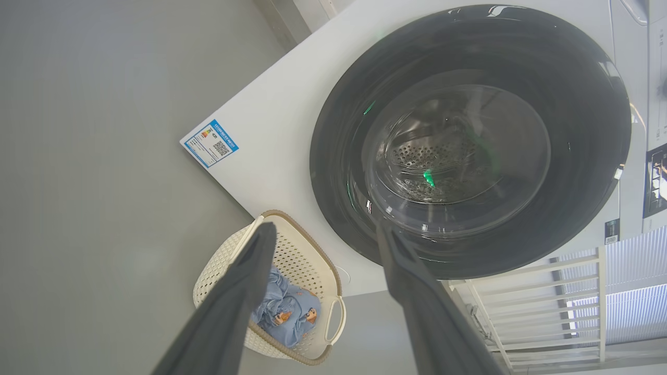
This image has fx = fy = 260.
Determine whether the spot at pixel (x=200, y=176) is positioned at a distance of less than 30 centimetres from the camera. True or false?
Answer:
false
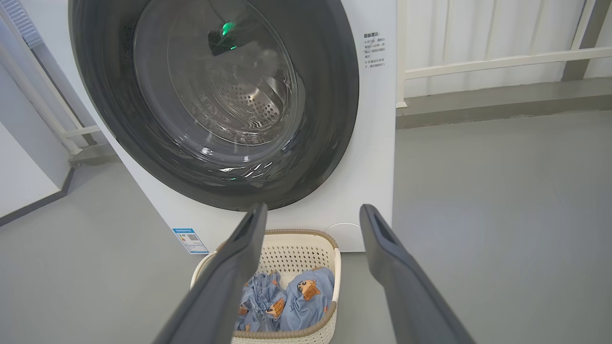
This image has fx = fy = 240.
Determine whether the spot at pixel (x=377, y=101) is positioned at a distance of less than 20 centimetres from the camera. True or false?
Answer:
false
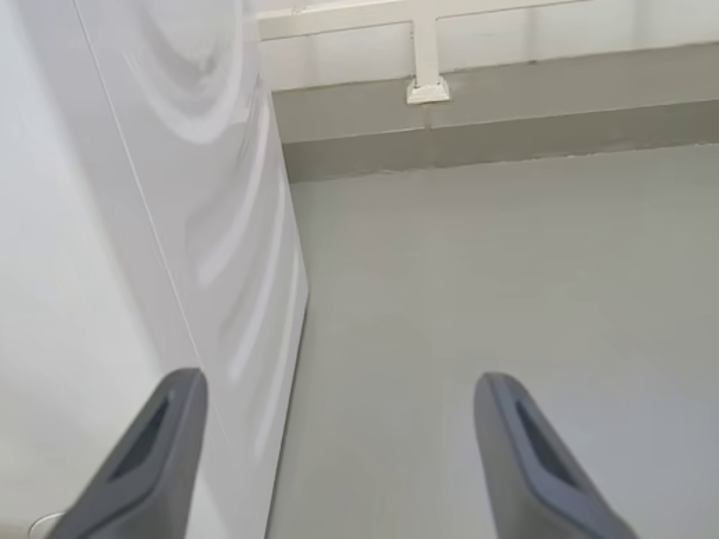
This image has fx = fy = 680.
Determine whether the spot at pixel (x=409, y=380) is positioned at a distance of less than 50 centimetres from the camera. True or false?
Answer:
false
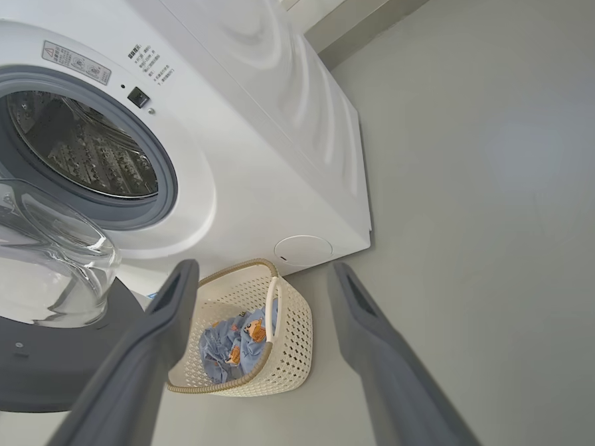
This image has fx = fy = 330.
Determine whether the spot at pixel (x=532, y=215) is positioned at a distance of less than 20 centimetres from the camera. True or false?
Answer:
false
